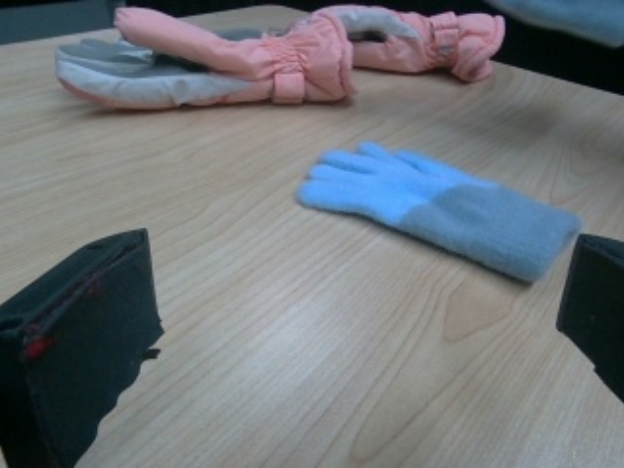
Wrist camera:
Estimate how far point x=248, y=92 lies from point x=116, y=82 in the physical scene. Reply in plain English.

As the crow flies, point x=116, y=82 to point x=248, y=92 is 8.7cm.

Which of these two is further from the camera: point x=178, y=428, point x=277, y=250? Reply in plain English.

Between point x=178, y=428 and point x=277, y=250, the one lying at greater depth is point x=277, y=250.

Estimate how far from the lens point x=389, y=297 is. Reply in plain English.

The photo places point x=389, y=297 at a depth of 17.3cm.

